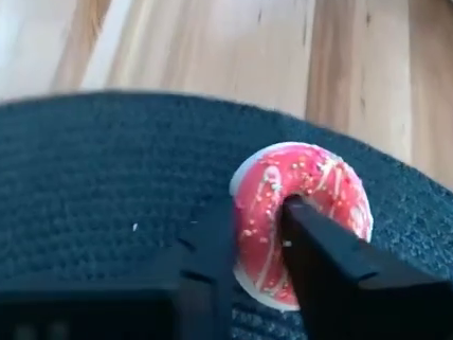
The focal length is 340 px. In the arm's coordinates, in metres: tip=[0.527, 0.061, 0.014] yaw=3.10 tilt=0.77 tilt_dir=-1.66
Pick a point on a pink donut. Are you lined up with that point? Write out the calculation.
Pink donut: pixel (292, 168)
Spot straight below the gripper: (263, 208)
Error right in the image ≈ 0.007 m
Error up in the image ≈ 0.008 m
Image right, in the arm's axes = (cos(yaw), sin(yaw)) = (cos(3.10), sin(3.10)) = (-0.999, 0.042)
Image up, in the arm's axes = (-sin(yaw), cos(yaw)) = (-0.042, -0.999)
Move = error right × image right + error up × image up = 0.007 × (-0.999, 0.042) + 0.008 × (-0.042, -0.999) = (-0.007, -0.008) m
New position = tip + move = (0.527, 0.061) + (-0.007, -0.008) = (0.520, 0.053) m
Length of the move = √((-0.007)² + (-0.008)²) = 0.011 m
Lined up (within 0.02 m)? 0.011 < 0.02, so yes
